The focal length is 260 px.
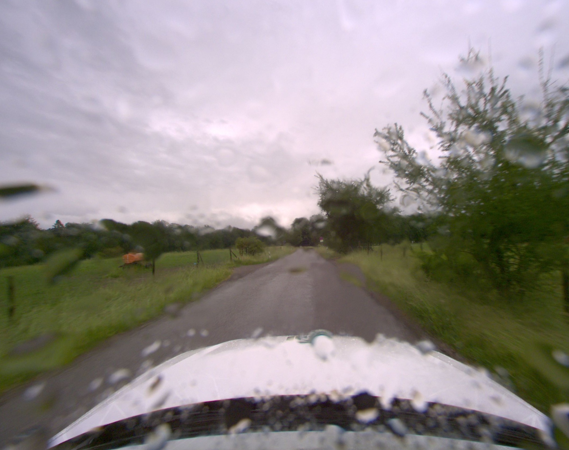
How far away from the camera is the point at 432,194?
6017mm

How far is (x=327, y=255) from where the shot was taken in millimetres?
26064

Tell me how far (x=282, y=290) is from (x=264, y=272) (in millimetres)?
5798

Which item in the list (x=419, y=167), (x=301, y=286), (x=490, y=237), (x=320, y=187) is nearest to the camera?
(x=490, y=237)

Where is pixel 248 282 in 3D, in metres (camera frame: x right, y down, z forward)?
(-1.35, 2.21, 9.97)

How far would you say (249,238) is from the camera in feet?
92.2

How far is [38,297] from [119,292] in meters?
6.59

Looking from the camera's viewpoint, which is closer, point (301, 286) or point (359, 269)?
point (301, 286)

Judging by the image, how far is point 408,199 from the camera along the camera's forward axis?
7.17m

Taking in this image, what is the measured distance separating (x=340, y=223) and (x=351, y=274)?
15.2 metres

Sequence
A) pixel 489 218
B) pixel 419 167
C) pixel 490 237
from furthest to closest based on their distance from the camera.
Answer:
pixel 419 167 > pixel 490 237 > pixel 489 218

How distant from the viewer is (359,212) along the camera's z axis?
72.6 feet

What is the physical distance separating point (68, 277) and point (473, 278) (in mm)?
25094

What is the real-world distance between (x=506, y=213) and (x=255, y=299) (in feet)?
18.7

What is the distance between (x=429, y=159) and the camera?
5.78m

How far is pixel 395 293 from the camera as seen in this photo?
6.38m

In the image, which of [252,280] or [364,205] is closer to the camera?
[252,280]

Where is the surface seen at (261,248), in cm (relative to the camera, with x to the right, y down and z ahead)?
(-231, 254, 2771)

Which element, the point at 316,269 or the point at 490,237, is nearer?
the point at 490,237

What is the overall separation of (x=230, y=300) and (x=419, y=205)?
16.8 ft

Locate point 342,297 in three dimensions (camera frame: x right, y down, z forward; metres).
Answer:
(1.55, 1.87, 6.55)

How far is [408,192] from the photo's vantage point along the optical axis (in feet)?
23.5

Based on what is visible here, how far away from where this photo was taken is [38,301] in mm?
10623
